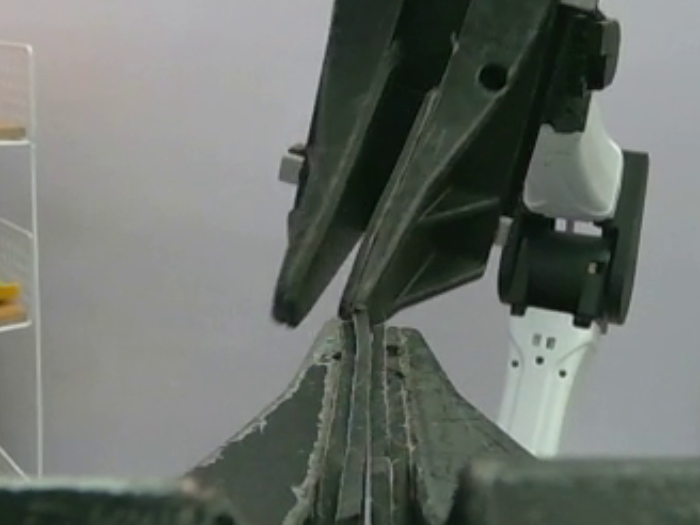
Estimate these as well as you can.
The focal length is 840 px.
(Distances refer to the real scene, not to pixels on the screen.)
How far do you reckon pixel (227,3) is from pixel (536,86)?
around 614 millimetres
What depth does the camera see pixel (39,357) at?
around 885 millimetres
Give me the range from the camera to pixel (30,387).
around 933 millimetres
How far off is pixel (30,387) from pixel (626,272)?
around 660 millimetres
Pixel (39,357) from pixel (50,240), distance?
around 122 millimetres
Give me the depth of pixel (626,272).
around 574 millimetres
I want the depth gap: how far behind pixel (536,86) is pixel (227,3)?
around 556 millimetres
